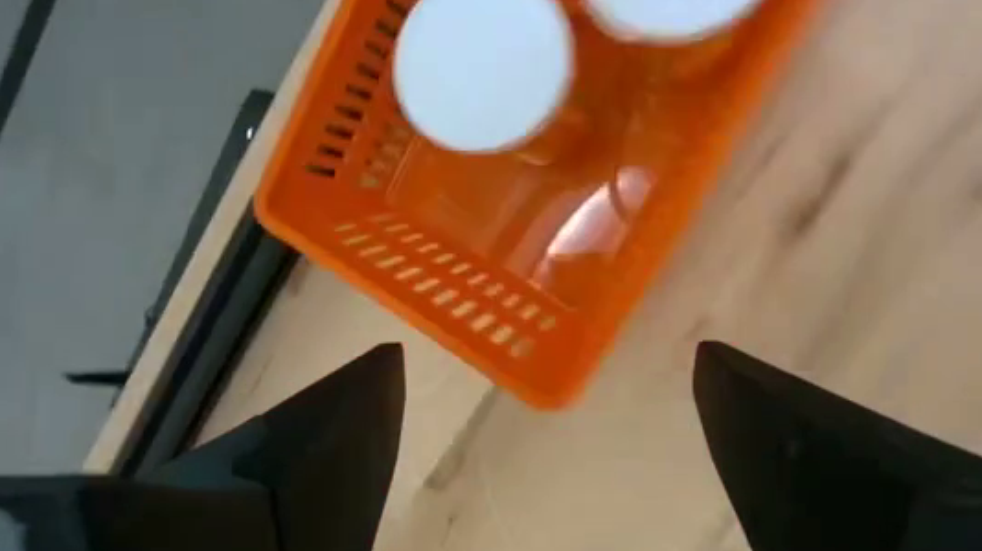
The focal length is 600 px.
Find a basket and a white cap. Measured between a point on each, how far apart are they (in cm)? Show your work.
Basket: pixel (510, 250), depth ≈ 21.0 cm
White cap: pixel (486, 39), depth ≈ 14.3 cm
Offset in the image plane ≈ 4.9 cm
Depth offset = 21.0 − 14.3 = 6.7 cm
Straight-line distance = √(offset in the image plane² + depth offset²) = √(4.9² + 6.7²) = 8.3 cm
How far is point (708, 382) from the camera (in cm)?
9.9
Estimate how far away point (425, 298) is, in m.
0.172
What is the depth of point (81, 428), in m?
1.415
